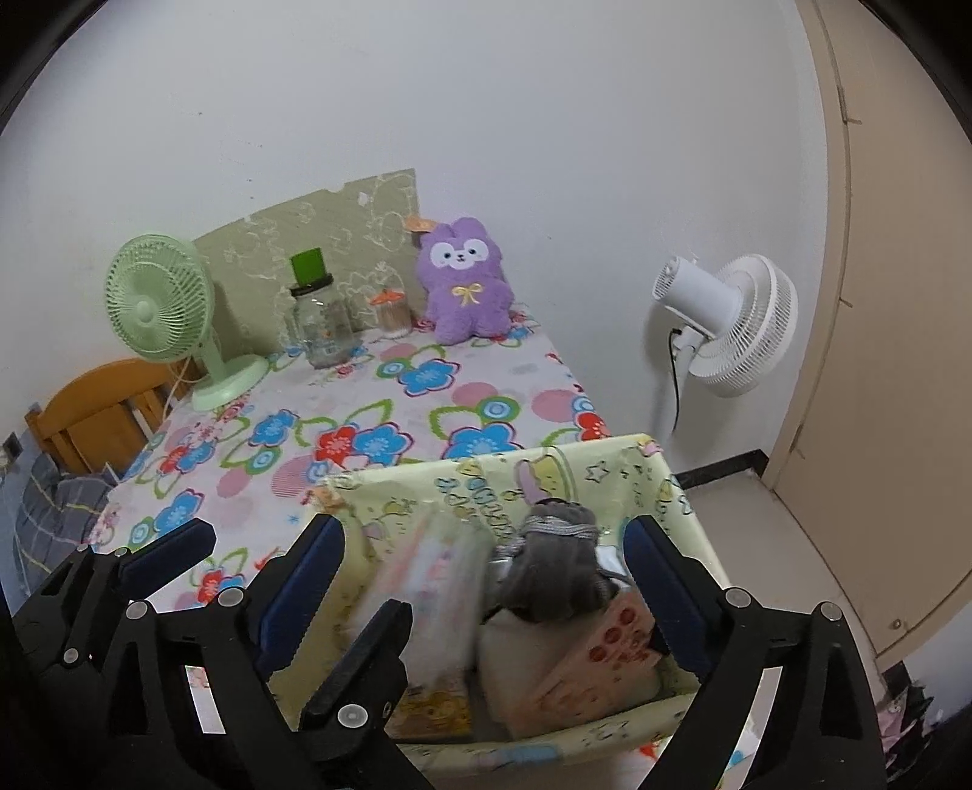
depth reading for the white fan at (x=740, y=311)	525 millimeters
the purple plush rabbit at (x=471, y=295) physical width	123 millimeters
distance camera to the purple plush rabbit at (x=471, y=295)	539 millimeters
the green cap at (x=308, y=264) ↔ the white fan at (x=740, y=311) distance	715 millimeters
